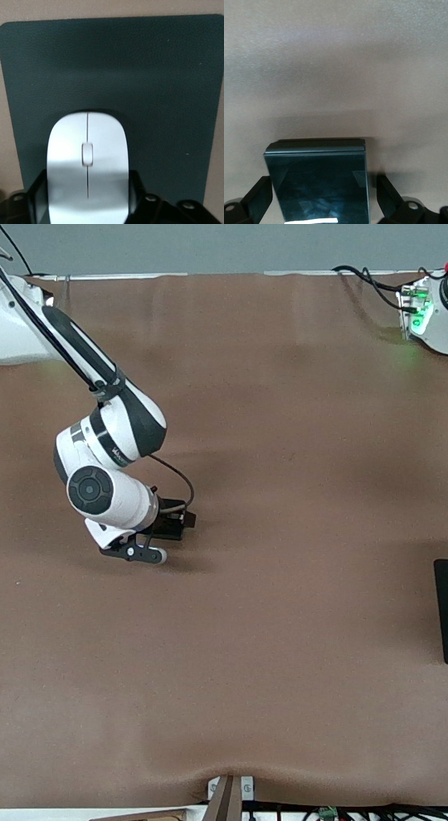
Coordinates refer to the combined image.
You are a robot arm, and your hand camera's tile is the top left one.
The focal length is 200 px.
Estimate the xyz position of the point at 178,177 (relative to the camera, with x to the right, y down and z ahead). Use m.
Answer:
(0.059, 0.059, 0.176)

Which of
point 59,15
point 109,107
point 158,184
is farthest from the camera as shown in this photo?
point 158,184

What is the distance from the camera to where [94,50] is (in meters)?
0.139

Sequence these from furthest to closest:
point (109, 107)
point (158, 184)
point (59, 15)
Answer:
point (158, 184)
point (109, 107)
point (59, 15)

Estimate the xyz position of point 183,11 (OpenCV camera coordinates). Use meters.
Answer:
(0.049, -0.069, 0.136)

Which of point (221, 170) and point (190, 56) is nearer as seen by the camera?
point (190, 56)

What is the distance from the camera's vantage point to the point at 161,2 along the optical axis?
0.436 feet

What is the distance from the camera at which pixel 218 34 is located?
0.141 metres

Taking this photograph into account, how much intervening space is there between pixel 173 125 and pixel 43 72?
0.359 ft

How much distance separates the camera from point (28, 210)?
97 mm

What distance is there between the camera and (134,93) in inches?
5.92

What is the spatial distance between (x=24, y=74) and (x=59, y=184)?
84 millimetres

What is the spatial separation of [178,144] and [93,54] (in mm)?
100

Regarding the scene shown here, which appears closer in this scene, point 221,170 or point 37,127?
point 37,127

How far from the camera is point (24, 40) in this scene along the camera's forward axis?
13.4cm

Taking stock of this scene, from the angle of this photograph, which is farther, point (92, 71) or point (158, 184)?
point (158, 184)

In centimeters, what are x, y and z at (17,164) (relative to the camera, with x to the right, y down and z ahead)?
(-8.2, 4.6, 16.4)

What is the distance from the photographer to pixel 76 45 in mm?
137

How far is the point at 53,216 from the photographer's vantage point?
13.9cm

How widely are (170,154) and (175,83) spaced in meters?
0.060

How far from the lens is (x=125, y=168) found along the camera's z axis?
0.459 feet

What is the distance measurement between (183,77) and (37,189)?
0.425 feet

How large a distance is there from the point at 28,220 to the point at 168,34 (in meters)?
0.139
